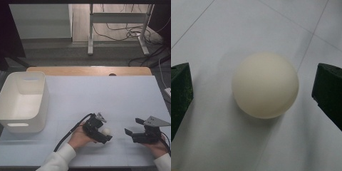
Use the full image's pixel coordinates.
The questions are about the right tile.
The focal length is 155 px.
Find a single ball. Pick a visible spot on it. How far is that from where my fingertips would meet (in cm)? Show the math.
Where the fingertips would meet: pixel (249, 78), depth ≈ 10.8 cm
Single ball: pixel (265, 85), depth ≈ 7.7 cm
Ahead = object depth - fingertip depth = 7.7 - 10.8 = -3.1 cm
Right of the fingertips ≈ 0.7 cm
Down from the fingertips ≈ 0.4 cm
Total distance = √(ahead² + right² + down²) = √((-3.1)² + 0.7² + 0.4²) = 3.2 cm
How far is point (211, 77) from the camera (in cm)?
11.2
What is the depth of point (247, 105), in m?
0.084
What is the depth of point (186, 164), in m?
0.092
